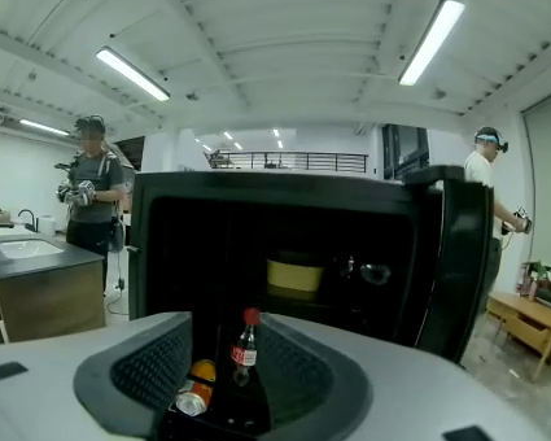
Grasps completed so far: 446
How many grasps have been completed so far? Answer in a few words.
446 grasps
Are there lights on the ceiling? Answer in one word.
Yes
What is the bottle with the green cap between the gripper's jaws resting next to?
The bottle's cap is red, not green, and it is next to a can.
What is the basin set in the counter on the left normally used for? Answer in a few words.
Washing things
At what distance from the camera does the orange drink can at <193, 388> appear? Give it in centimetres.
Maybe 31.4 centimeters.
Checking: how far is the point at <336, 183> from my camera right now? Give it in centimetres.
I'd estimate 21.6 centimeters.
